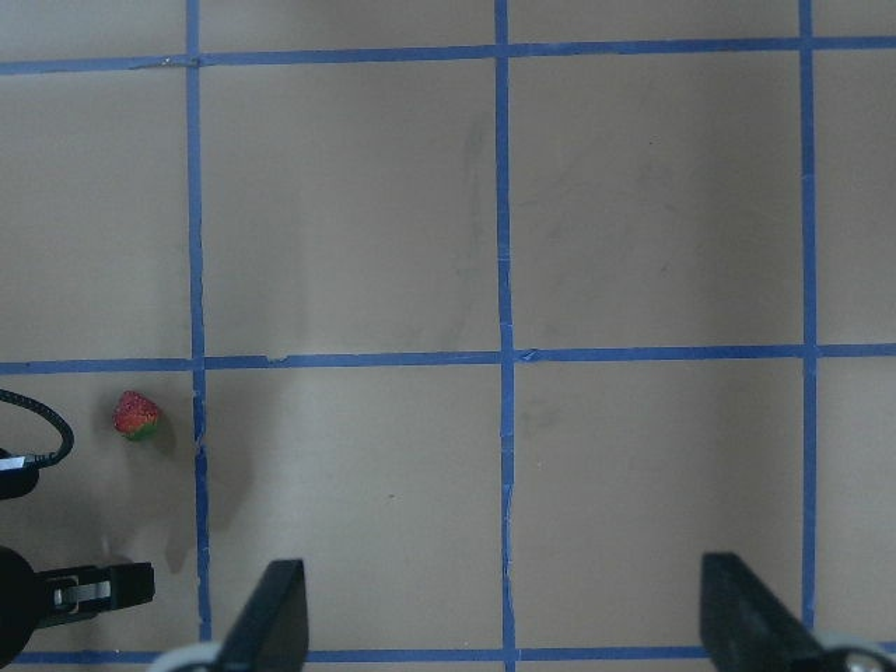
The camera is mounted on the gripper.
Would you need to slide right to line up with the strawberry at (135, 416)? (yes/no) no
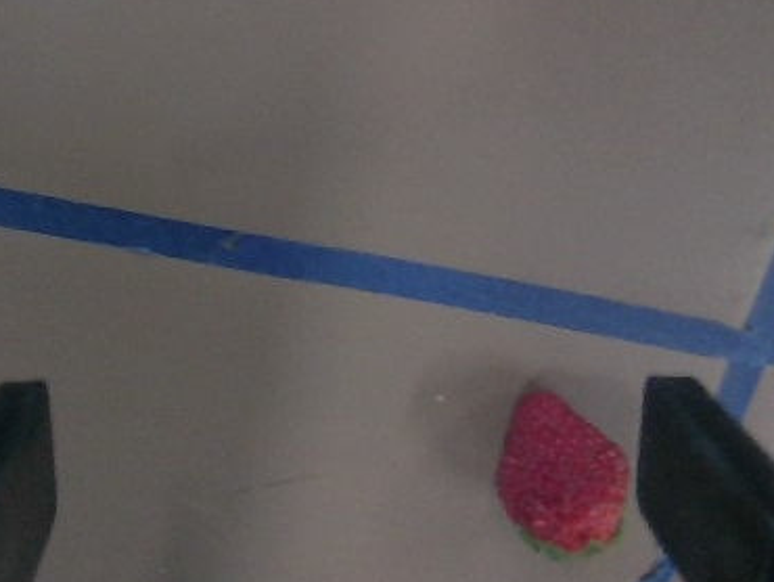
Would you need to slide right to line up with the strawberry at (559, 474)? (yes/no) yes
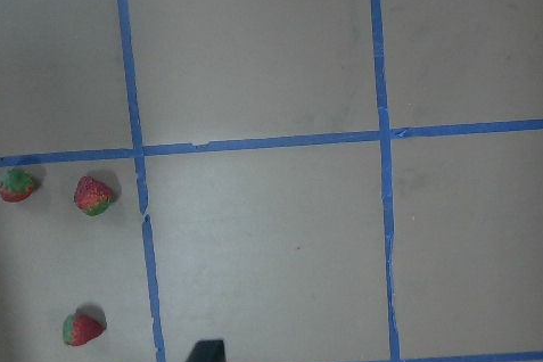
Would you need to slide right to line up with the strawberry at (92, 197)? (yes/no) no
